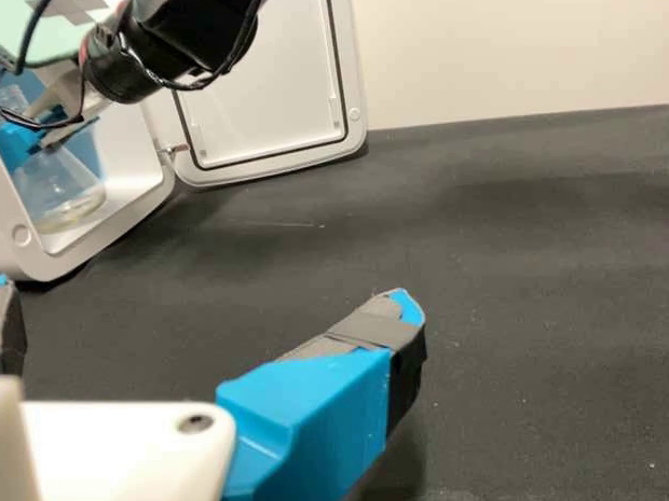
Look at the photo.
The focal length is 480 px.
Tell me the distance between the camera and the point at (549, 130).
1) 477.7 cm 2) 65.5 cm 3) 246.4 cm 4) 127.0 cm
2
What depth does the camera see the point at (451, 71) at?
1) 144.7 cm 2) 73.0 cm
2
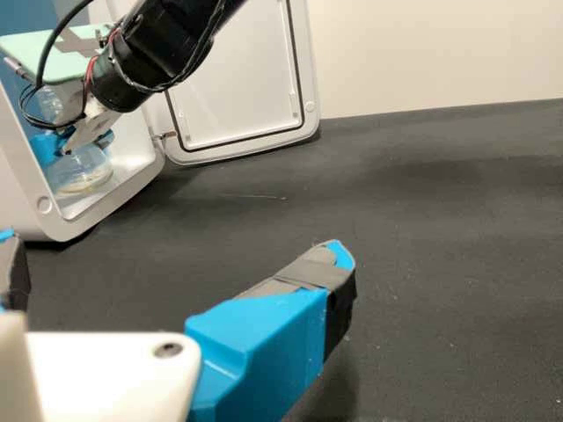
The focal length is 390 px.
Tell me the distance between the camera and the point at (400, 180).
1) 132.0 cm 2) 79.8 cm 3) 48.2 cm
3
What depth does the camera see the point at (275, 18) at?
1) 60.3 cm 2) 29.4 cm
1
